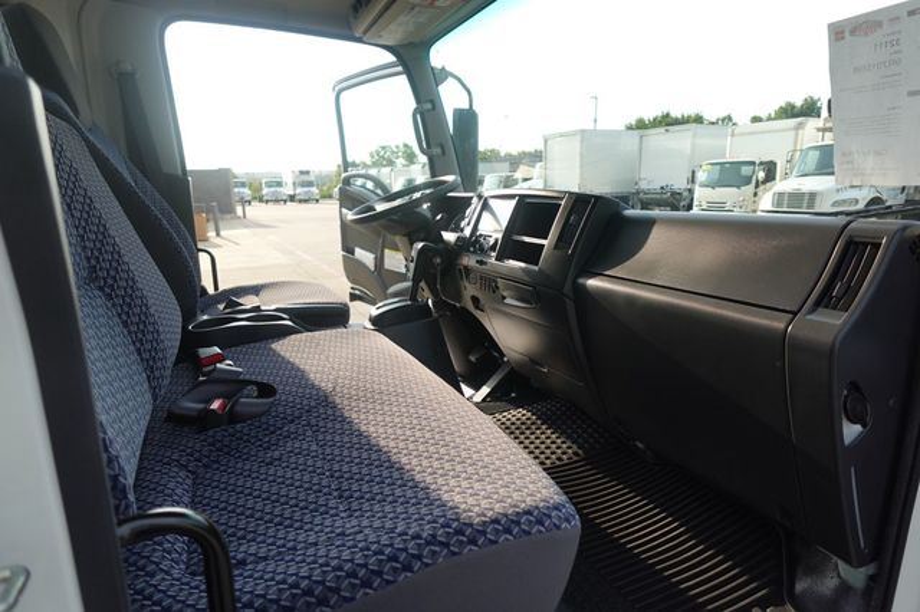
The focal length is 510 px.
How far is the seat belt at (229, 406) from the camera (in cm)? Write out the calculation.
Endpoints: (167, 412), (278, 393)
Real size ≈ 21.5 cm
Size in the image = √((278 - 167)² + (412 - 393)²) = 113 px
Depth = focal length · real size / size in the image = 510 · 21.5 / 113 = 97.0 cm
